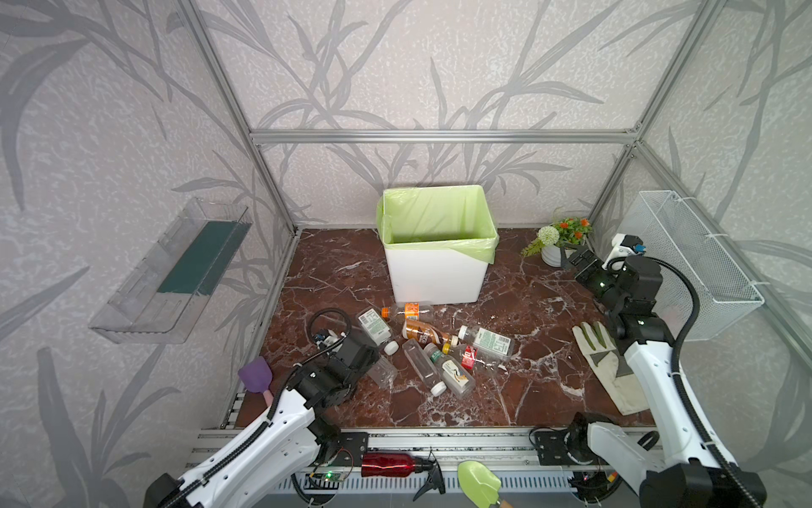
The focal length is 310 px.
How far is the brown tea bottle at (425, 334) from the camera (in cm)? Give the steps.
Opposite edges: (403, 326), (447, 341)
Actual size ≈ 13.5 cm
Size in pixels = √((447 - 403)² + (341 - 326)²) = 46 px
Depth = focal length × actual size / size in pixels = 310 × 13.5 / 46 = 91.0 cm
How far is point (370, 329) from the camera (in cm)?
91.6
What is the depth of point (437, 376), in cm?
84.2
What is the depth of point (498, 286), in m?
1.067
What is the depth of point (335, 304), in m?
1.019
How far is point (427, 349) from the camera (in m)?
0.881
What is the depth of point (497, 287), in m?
1.068
